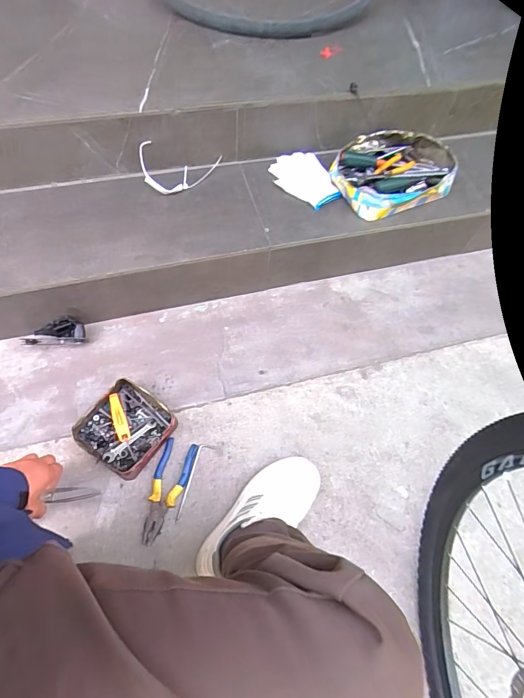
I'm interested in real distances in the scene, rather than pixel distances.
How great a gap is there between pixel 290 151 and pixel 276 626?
0.97 meters

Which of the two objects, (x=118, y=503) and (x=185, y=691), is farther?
(x=118, y=503)

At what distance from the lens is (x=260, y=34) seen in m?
0.92

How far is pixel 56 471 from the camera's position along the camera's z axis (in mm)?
688

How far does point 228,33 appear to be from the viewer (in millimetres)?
904

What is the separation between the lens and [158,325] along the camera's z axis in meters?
0.93

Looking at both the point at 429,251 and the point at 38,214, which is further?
the point at 429,251

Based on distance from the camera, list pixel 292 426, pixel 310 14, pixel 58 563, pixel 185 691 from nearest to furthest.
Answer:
pixel 185 691 < pixel 58 563 < pixel 292 426 < pixel 310 14

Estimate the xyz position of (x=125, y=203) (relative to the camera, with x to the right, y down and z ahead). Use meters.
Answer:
(-0.321, -0.342, 0.896)

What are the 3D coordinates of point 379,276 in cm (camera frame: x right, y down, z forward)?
(31.2, -19.3, 101.7)

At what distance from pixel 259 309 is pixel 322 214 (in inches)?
10.62

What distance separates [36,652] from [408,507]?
0.68 m

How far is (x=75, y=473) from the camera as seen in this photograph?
75.5cm

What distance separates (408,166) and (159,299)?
669 millimetres

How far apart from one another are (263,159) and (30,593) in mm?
953

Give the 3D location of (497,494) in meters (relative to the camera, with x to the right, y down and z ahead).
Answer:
(0.487, 0.300, 0.790)

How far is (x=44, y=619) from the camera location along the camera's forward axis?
0.27 metres

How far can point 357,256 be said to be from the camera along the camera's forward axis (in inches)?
38.19

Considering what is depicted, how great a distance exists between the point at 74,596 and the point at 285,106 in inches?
36.57

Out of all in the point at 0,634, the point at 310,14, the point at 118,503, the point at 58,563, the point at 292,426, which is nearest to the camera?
the point at 0,634

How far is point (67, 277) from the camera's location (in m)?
0.78

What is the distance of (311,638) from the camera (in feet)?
0.80

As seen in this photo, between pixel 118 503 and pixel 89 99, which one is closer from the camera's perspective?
pixel 118 503
